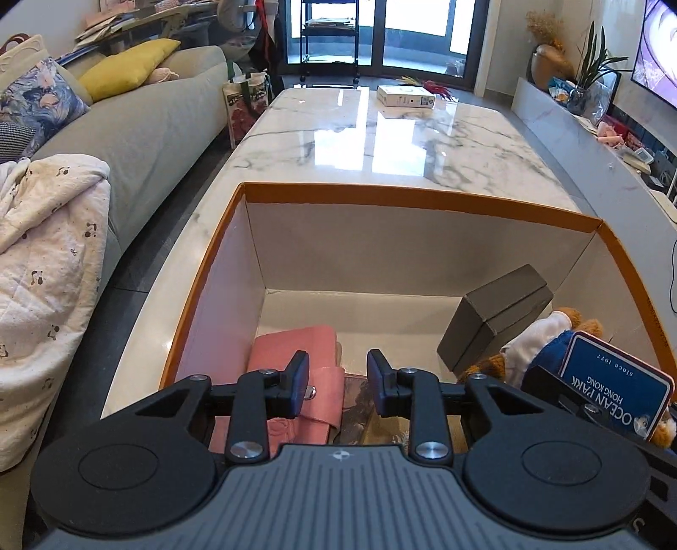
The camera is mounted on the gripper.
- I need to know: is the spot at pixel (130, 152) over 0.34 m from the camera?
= yes
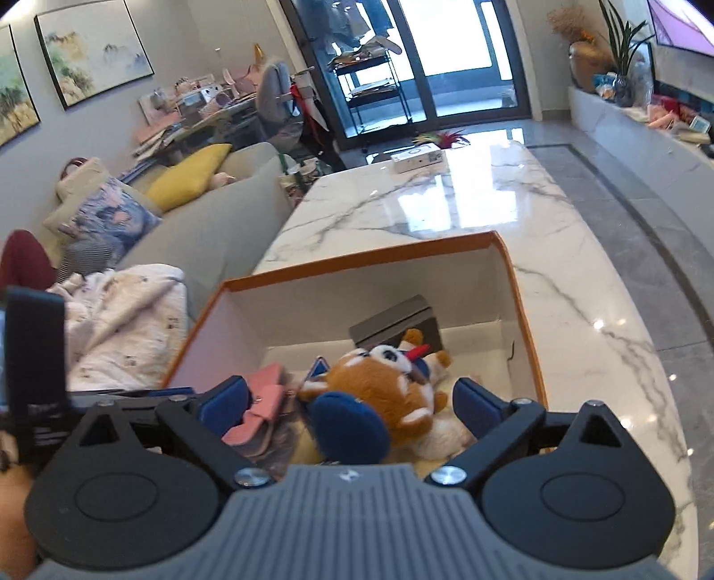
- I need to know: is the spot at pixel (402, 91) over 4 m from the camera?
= no
